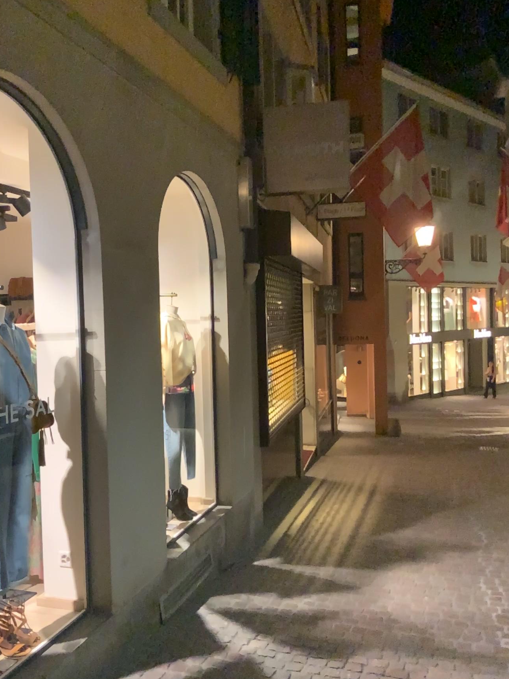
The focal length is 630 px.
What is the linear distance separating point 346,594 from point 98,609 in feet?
5.84

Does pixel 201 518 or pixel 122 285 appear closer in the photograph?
pixel 122 285

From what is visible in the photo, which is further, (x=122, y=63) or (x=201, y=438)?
(x=201, y=438)

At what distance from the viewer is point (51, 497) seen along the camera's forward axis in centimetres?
327

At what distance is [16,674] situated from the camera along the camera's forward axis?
2754 millimetres

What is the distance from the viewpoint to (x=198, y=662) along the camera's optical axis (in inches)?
130

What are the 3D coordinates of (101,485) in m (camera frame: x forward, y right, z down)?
(3.40, -0.83, 0.79)

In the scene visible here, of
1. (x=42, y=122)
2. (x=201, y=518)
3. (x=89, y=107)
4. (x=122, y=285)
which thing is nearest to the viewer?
(x=42, y=122)

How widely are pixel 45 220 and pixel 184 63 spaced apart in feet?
6.02

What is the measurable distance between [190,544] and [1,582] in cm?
172

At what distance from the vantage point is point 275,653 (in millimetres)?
3428

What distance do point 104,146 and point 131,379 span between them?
1276 millimetres

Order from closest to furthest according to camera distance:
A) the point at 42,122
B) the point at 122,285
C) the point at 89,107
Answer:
1. the point at 42,122
2. the point at 89,107
3. the point at 122,285

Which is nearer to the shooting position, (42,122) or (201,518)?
(42,122)

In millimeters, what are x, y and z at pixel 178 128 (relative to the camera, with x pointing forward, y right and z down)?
(4266, -522, -1442)

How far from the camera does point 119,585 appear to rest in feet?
11.0

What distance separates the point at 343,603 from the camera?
416 cm

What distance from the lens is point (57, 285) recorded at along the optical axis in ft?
11.0

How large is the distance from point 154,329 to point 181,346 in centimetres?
115

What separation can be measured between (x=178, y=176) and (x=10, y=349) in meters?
1.91

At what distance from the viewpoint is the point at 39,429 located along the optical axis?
10.2 feet

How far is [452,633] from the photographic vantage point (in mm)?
3789

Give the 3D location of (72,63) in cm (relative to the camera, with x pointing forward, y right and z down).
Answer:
(302, -89, -134)
